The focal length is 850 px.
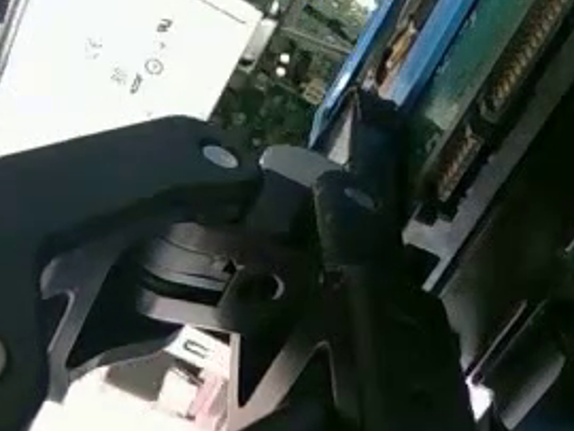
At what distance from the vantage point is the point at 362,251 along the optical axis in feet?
0.345

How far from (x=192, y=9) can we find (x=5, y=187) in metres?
0.232

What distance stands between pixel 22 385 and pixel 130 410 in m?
0.608

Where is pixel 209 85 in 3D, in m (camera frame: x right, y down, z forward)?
(-0.029, -0.049, 0.327)

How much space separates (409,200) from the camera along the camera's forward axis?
12.8 cm

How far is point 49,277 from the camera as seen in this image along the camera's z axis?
0.296 feet

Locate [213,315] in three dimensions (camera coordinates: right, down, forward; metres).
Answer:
(-0.009, 0.013, 0.112)

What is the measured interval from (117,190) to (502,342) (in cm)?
6.7

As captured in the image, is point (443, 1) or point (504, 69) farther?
point (443, 1)

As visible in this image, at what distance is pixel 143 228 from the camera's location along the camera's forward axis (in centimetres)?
9.9

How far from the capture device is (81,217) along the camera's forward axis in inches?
3.61

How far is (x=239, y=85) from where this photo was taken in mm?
485

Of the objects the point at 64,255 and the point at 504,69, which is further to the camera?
the point at 504,69

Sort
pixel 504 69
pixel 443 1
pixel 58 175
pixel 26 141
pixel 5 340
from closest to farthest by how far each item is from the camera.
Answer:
pixel 5 340, pixel 58 175, pixel 504 69, pixel 443 1, pixel 26 141

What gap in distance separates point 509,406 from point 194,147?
0.200 ft

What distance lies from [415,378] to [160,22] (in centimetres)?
25.6

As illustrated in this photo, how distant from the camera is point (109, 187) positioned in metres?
0.098

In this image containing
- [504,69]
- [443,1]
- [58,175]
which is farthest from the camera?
[443,1]

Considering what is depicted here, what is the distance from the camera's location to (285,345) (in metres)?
0.106

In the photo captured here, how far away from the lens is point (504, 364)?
0.428 ft

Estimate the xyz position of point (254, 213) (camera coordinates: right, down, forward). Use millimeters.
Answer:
(-4, 0, 115)
